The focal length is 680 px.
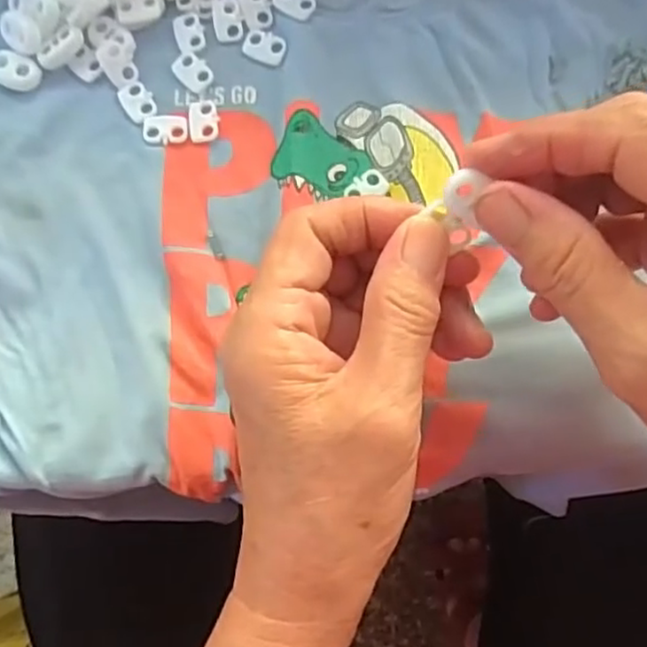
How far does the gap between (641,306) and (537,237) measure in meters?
0.034

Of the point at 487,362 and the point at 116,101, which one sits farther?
the point at 116,101

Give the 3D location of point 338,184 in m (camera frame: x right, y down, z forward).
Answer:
(0.006, -0.058, 0.284)

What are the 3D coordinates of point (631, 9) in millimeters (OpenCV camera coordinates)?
(133, -136, 294)

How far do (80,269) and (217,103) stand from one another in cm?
9.1

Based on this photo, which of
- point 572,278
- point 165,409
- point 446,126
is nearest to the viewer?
point 572,278

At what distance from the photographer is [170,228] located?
27.6 cm

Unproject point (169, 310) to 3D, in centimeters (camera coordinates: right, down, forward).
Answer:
(-6.1, -0.5, 27.0)

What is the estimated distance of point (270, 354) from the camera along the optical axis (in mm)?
198

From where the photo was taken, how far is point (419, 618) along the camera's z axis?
74.4cm

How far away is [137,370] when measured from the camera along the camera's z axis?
0.862 feet

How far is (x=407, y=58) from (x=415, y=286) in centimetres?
13.6

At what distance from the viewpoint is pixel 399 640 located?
0.738 meters

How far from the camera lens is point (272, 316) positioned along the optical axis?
202 mm

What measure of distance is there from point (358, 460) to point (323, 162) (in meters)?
0.141

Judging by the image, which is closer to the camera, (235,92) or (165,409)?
(165,409)

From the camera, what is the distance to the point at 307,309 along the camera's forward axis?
209 mm

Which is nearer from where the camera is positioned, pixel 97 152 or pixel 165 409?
pixel 165 409

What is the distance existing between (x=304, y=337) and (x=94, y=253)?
0.383ft

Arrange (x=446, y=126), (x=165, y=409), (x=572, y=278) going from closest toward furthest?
(x=572, y=278), (x=165, y=409), (x=446, y=126)

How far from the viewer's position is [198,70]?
0.295 metres

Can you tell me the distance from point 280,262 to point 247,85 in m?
0.120

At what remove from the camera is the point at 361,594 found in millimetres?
207
